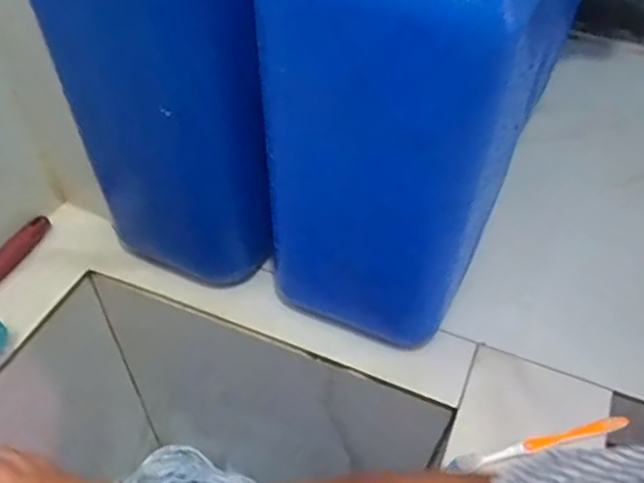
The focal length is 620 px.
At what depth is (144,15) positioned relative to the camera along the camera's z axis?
1.412 feet

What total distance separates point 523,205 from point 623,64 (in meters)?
0.265

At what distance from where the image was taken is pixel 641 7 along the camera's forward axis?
89.4cm

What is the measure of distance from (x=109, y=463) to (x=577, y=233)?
78.7cm

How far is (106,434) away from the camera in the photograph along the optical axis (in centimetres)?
90.8

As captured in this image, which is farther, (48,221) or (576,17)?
(576,17)

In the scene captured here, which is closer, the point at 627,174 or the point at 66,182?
the point at 66,182

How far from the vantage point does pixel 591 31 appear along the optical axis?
0.925 metres

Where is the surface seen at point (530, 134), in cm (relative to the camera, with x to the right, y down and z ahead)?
(28.6, -14.6, 84.3)

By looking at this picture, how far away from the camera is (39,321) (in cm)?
62.0

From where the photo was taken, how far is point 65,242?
0.680 meters

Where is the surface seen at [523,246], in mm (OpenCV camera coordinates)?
(331, 8, 1011)

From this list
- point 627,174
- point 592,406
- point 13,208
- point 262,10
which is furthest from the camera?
point 627,174

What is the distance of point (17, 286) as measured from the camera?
2.108 feet

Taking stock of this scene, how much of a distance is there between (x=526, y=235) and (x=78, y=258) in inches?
26.49

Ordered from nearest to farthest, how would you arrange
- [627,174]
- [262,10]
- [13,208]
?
[262,10], [13,208], [627,174]

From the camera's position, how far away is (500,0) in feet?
1.102

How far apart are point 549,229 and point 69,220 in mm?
694

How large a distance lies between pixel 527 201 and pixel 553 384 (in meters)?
0.419

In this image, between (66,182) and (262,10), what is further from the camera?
(66,182)

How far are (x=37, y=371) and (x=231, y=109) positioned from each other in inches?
13.97

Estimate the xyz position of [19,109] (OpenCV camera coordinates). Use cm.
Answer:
(-29.7, -13.0, 62.4)

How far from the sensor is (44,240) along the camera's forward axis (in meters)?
0.682
